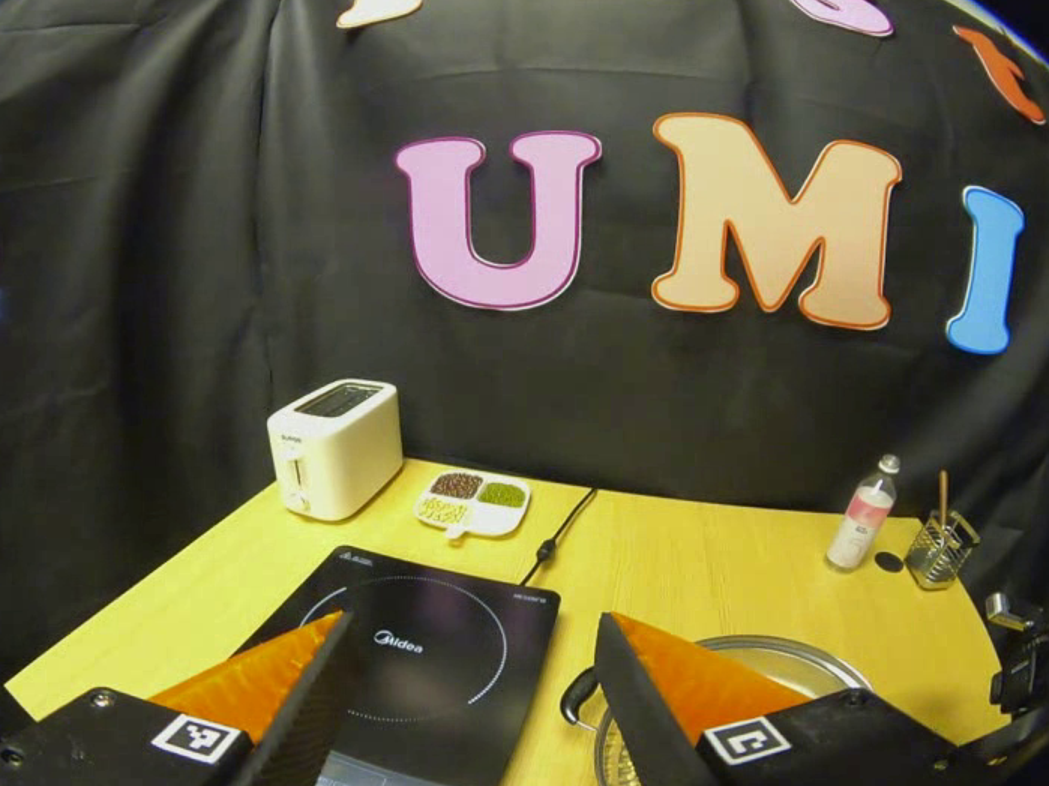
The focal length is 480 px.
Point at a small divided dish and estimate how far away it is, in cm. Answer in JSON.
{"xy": [474, 501], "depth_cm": 67.4}
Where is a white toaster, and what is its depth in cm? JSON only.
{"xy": [335, 431], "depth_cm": 58.3}
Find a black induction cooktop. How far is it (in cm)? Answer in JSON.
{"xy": [455, 629], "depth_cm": 39.5}
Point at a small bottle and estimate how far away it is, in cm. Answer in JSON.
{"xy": [875, 494], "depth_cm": 43.6}
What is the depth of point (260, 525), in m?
0.609
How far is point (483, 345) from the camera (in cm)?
67.9
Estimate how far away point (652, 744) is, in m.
0.081
